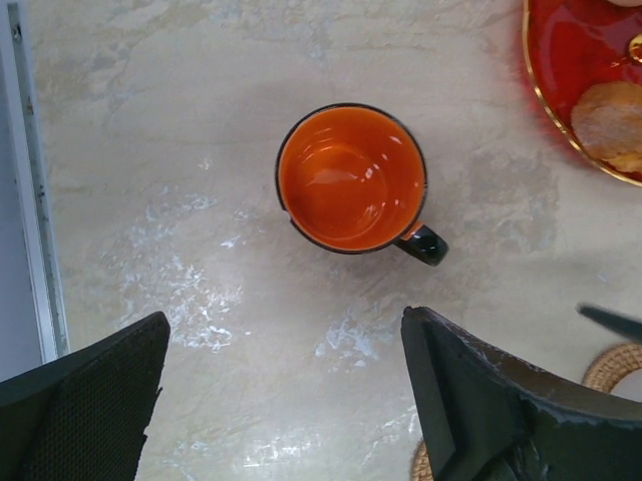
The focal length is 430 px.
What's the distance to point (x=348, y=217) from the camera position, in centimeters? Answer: Maybe 33.3 cm.
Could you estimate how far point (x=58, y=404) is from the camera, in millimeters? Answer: Maybe 80 mm.
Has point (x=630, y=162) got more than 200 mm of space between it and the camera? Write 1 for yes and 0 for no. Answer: 1
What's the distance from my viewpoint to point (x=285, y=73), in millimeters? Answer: I'd say 333 mm.
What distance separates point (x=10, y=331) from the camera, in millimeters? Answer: That's 330 mm.
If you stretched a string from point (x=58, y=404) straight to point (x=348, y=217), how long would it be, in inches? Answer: 10.5 in
